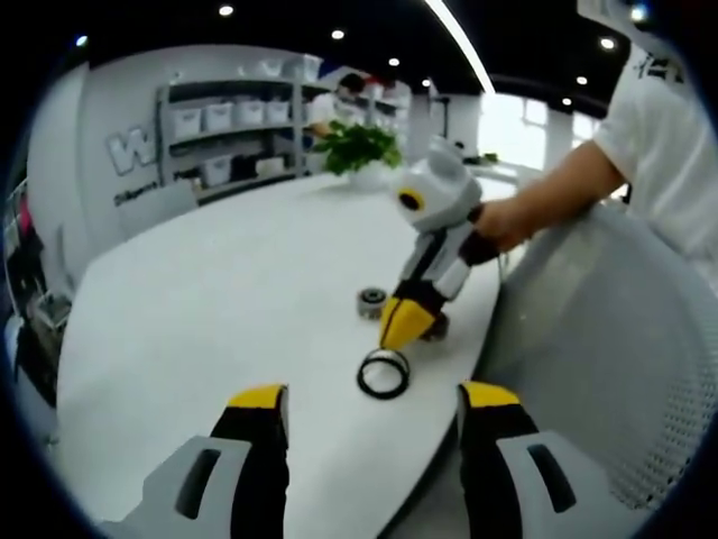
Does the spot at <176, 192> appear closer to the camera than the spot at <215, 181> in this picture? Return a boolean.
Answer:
True
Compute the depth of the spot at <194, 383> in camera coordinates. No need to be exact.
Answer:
18cm
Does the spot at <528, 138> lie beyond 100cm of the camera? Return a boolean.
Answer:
True
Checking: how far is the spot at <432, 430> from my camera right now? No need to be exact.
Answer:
16cm
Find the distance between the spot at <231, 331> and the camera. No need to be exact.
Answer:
25cm
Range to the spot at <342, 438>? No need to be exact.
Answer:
16cm
